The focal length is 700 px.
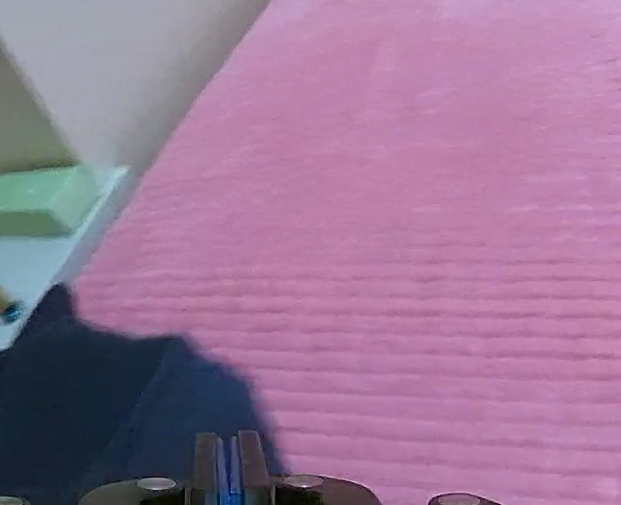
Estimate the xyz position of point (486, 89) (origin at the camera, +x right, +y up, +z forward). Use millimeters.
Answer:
(179, 164, 699)

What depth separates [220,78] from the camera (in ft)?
2.905

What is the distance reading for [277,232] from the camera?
2.088 feet

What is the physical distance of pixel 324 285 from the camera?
0.576 metres

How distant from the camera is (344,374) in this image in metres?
0.508

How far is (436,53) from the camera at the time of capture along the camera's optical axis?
2.531 ft

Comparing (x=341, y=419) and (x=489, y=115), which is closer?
(x=341, y=419)

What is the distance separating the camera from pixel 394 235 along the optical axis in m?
0.594

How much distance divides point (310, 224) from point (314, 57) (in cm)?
30.0

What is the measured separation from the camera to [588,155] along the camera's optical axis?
593 millimetres

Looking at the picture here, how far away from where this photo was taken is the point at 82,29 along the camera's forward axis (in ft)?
2.694

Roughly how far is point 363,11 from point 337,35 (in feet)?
0.210

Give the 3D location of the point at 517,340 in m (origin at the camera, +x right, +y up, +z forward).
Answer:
(0.146, -0.060, 0.486)

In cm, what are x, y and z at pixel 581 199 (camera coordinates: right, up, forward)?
(22.3, 4.5, 56.0)

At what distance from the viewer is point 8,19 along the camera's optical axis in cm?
72.0

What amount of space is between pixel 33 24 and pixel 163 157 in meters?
0.222

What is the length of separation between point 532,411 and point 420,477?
0.085 meters

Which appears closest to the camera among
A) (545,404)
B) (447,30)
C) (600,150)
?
(545,404)

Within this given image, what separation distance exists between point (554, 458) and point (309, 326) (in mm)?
217

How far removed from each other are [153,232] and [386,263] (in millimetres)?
244

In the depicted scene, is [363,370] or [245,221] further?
[245,221]

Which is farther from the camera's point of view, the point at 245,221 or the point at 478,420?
the point at 245,221

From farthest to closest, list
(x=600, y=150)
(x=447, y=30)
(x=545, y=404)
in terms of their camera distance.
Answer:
(x=447, y=30) > (x=600, y=150) > (x=545, y=404)
